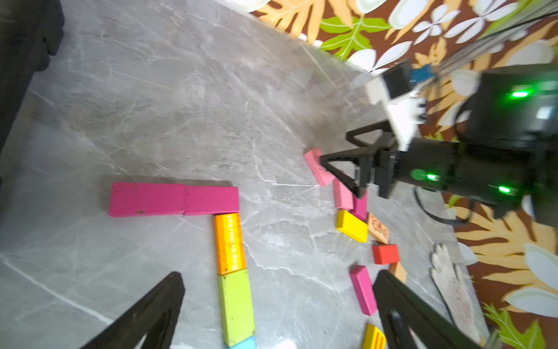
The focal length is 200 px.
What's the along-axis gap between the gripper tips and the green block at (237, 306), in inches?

Something like 2.3 in.

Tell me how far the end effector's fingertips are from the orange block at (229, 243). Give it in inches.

Distance is 5.3 in.

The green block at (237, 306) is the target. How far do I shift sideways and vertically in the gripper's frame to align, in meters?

Aligning the claw with the green block at (237, 306) in the gripper's own frame takes 0.042 m to the left and 0.119 m down.

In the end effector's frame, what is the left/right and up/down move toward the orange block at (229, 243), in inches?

The gripper should go 2.1 in to the left and 2.9 in down.

